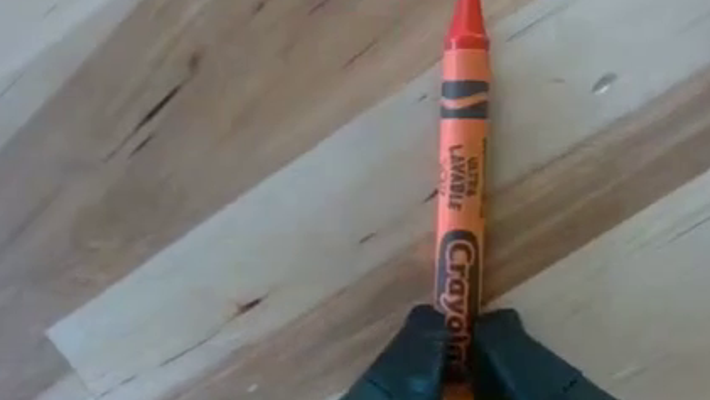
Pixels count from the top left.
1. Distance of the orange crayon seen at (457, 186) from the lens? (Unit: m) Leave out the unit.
0.085
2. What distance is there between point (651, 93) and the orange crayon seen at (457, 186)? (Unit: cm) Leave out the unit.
3.3
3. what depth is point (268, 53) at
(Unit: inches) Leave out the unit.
3.7
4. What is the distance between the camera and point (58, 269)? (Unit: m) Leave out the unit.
0.107
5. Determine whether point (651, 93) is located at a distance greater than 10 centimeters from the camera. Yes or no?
No.
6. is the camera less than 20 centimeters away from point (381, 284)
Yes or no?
Yes.
